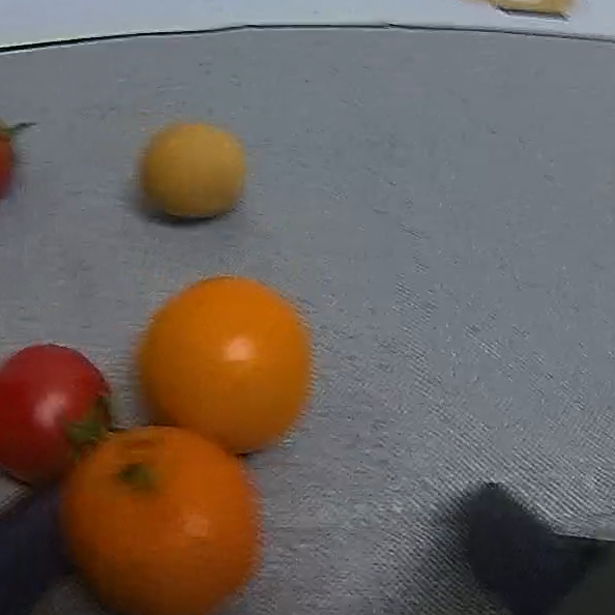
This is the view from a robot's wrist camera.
- To find the round yellow fruit seen at [194, 171] in the image after spotting the red tomato seen at [44, 412], should I look right or left?
= right
- Pushed sideways the long way to the frame's border, which border does the round yellow fruit seen at [194, 171] hit, right or left?
= right
- A curtain is lowered over the photo from its top edge. Which of the round yellow fruit seen at [194, 171] or the red tomato seen at [44, 412] gets covered first?
= the round yellow fruit
